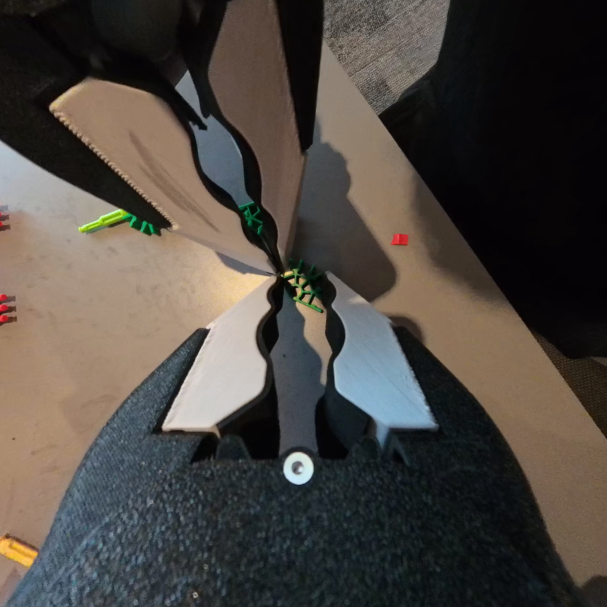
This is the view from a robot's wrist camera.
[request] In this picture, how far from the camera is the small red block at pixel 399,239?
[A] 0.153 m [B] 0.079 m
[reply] [A]
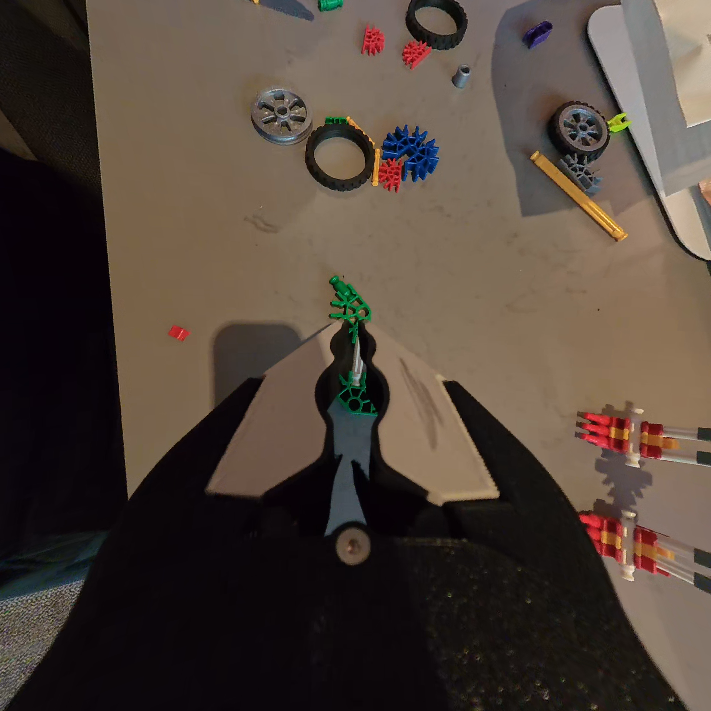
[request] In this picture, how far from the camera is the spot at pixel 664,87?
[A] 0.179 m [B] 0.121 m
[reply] [A]
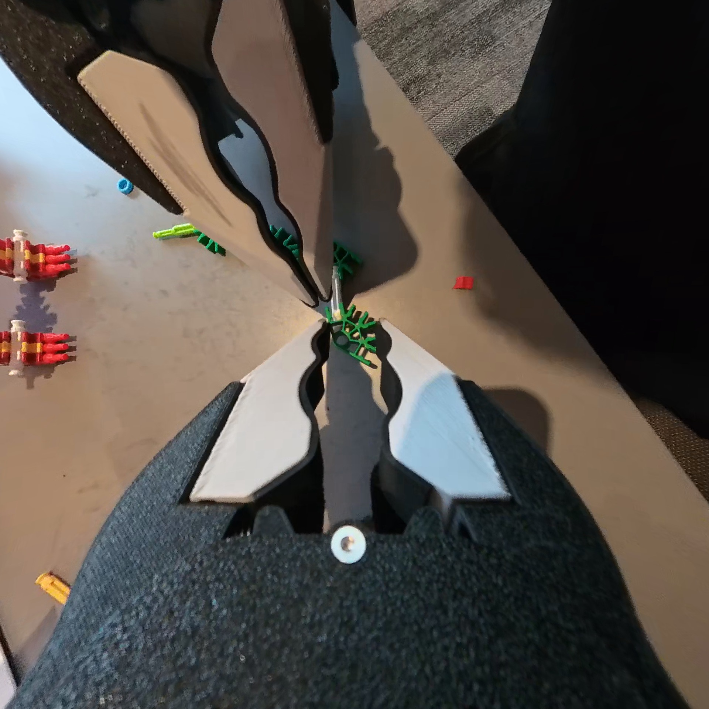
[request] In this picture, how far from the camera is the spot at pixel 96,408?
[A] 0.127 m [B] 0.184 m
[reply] [B]
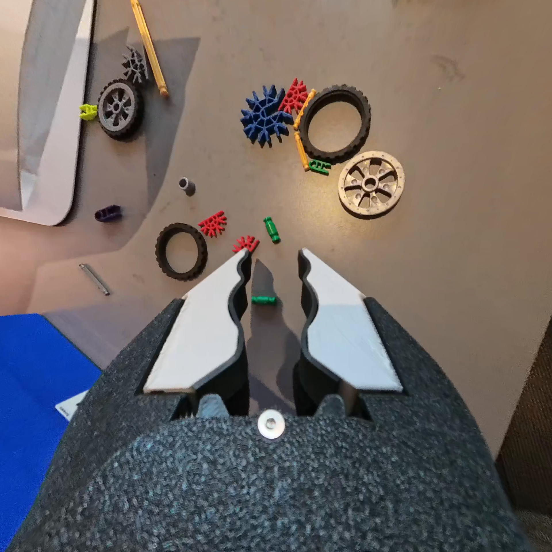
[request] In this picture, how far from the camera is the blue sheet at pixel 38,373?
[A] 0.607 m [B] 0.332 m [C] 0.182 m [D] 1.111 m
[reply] [C]
